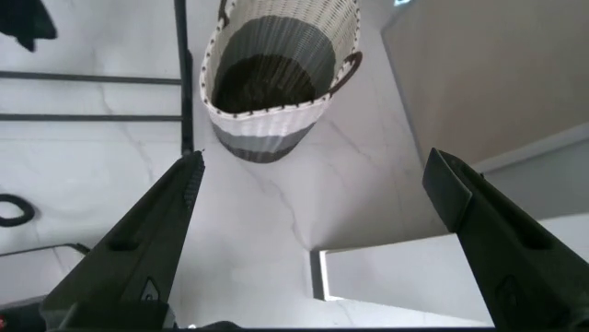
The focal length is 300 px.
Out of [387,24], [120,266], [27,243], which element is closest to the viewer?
[120,266]

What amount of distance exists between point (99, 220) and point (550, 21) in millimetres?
1443

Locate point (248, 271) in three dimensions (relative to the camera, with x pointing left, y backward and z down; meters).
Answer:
(0.141, -0.932, 0.332)

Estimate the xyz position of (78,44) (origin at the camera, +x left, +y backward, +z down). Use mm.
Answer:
(732, -1001, -412)

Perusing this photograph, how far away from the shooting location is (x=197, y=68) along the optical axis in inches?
43.18

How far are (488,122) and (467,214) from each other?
42.55 inches

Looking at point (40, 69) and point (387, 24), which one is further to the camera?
point (387, 24)

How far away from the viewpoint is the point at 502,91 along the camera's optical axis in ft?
3.230

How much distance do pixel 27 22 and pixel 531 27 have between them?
130.4 cm

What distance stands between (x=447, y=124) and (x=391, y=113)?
9.26 inches

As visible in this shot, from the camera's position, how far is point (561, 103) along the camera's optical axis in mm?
841

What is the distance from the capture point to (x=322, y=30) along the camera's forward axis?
36.89 inches

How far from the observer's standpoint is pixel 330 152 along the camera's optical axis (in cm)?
115.7

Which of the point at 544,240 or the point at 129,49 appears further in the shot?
the point at 129,49

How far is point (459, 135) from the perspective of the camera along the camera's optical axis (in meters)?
1.126

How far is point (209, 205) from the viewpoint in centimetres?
96.2

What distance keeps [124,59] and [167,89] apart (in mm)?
183

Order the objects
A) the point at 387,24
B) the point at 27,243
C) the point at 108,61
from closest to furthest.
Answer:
the point at 27,243 → the point at 108,61 → the point at 387,24

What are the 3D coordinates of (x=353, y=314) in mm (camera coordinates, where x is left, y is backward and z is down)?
(-205, -994, 498)

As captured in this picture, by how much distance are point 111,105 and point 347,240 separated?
92.5 cm

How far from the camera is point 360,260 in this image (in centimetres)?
71.8

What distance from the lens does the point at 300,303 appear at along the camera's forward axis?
95.3cm

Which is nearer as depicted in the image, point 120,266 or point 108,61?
point 120,266
